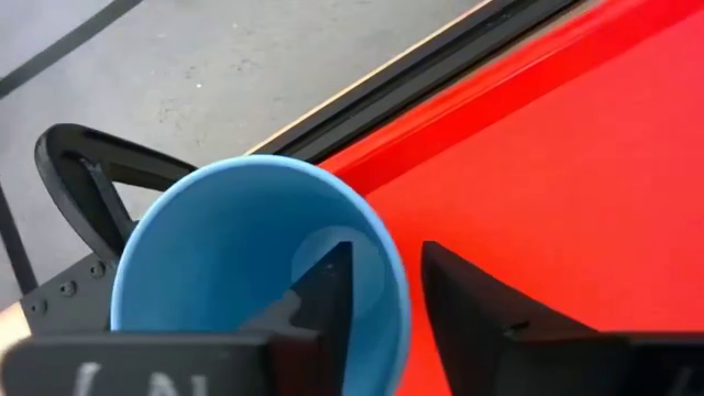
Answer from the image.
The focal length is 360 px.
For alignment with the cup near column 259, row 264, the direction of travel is left.
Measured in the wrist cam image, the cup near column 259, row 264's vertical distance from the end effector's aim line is 1.8 cm down.
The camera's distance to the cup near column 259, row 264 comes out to 14.3 cm.
